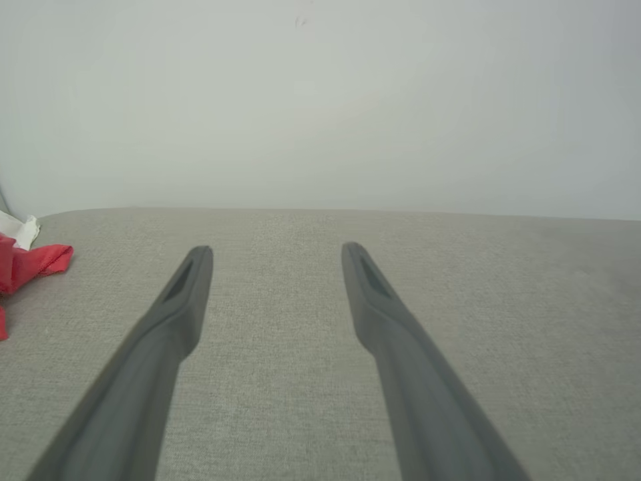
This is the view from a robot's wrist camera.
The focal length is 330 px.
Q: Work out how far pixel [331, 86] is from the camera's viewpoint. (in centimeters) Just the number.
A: 58.2
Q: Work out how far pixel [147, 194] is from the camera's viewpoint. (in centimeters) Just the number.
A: 66.2
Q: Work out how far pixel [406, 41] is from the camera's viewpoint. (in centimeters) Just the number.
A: 55.4
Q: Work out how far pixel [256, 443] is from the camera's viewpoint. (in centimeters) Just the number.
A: 19.4
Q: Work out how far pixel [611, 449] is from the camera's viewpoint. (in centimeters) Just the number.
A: 20.9
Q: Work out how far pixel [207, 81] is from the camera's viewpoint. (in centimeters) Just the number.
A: 56.1
